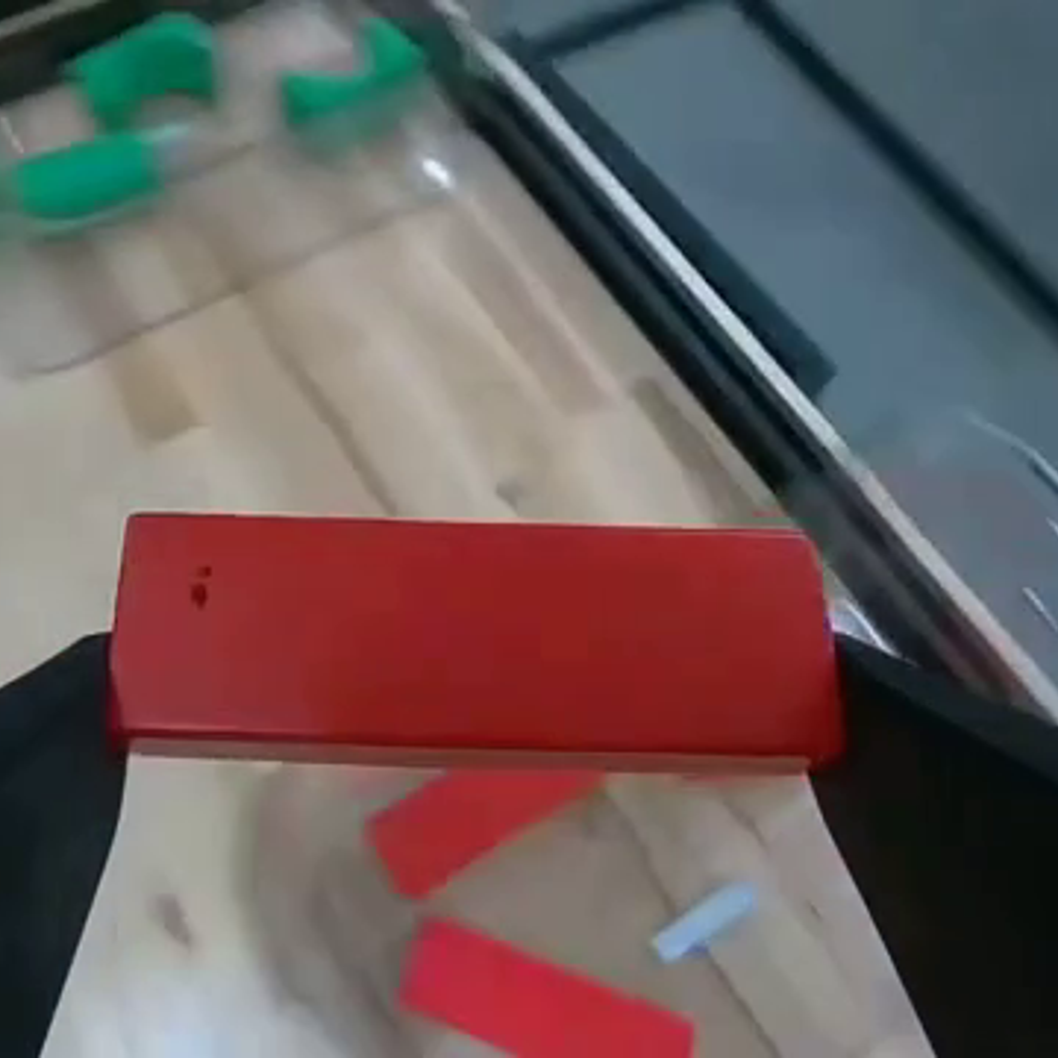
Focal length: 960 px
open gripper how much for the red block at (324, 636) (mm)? 24 millimetres
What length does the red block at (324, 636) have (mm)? 72 millimetres
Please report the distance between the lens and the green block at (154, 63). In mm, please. 438 millimetres
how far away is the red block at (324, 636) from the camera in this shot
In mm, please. 96 millimetres
